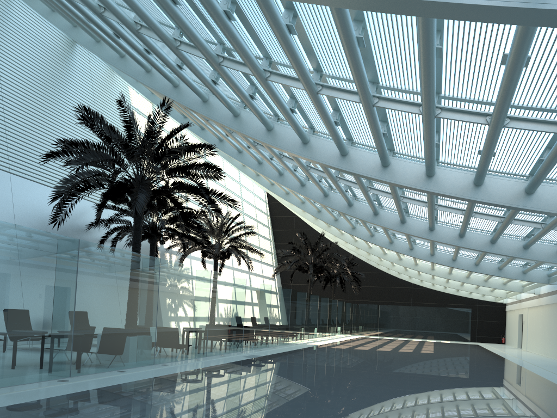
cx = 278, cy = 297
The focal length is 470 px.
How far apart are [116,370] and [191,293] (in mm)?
3688

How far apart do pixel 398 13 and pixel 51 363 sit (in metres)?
7.70

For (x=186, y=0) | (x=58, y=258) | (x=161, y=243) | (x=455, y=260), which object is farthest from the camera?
(x=455, y=260)

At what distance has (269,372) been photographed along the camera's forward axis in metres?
11.9

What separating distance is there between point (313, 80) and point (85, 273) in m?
5.55

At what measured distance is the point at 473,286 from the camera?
1264 inches

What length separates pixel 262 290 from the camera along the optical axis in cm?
1889

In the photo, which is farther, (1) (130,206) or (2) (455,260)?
(2) (455,260)

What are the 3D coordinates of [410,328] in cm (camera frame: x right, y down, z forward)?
(1070, 252, 3833)

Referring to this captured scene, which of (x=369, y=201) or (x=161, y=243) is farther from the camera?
(x=161, y=243)

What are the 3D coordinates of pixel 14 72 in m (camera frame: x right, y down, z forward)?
(-9.46, -8.08, 17.02)

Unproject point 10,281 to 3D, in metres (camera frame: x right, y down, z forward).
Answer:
(-4.33, -0.25, 7.67)

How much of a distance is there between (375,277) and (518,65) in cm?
3611

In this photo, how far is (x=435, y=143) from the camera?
26.9 ft

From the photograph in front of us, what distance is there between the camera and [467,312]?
37.1 metres

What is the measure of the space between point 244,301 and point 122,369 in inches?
280

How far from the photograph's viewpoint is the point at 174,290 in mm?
12482

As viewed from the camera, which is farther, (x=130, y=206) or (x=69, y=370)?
(x=130, y=206)

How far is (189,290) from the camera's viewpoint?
13259 millimetres

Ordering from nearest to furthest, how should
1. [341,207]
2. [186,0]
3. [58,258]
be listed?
[186,0] → [58,258] → [341,207]

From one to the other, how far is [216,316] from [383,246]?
33.9ft

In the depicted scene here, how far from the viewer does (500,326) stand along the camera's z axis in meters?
37.5

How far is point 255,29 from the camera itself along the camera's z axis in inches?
278
